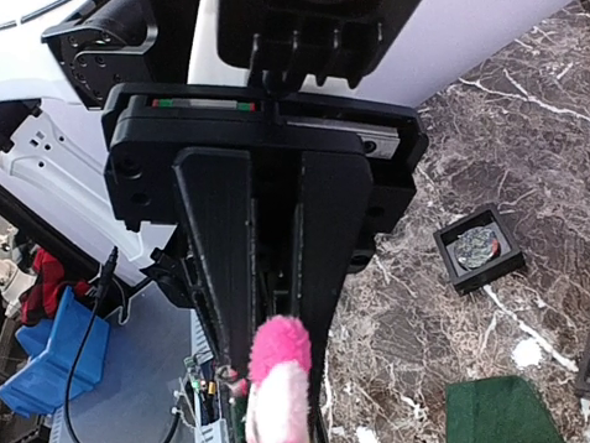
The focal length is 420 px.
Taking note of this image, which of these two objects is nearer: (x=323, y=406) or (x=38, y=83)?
(x=38, y=83)

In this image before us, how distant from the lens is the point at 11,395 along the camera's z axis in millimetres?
583

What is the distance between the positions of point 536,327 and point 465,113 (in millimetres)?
314

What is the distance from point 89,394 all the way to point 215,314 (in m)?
0.66

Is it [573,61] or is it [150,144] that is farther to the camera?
[573,61]

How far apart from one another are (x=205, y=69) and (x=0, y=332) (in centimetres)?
382.4

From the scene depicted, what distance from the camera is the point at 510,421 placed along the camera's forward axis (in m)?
0.26

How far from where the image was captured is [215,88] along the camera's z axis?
0.393 ft

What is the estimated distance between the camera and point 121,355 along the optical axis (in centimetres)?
61.9

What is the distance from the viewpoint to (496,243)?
353 millimetres

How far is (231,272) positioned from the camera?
3.84 inches

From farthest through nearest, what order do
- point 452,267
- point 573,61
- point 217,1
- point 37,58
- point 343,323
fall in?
point 573,61, point 343,323, point 452,267, point 37,58, point 217,1

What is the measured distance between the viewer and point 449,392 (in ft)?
0.99

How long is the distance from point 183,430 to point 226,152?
440mm

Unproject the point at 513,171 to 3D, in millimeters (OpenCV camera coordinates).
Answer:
(233, -56, 410)

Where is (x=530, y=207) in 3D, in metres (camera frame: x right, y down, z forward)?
(0.230, -0.017, 0.372)

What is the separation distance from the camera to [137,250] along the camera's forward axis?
0.41 m

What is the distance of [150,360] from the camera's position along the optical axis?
56.7 centimetres

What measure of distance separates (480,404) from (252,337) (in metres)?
0.27

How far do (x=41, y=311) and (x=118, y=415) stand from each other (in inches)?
9.19

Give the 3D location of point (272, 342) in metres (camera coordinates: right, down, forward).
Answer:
(-0.004, 0.024, 0.083)

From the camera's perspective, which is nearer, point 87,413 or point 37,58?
point 37,58

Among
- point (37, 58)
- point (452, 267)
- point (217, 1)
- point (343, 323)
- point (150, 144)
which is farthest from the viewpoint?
point (343, 323)
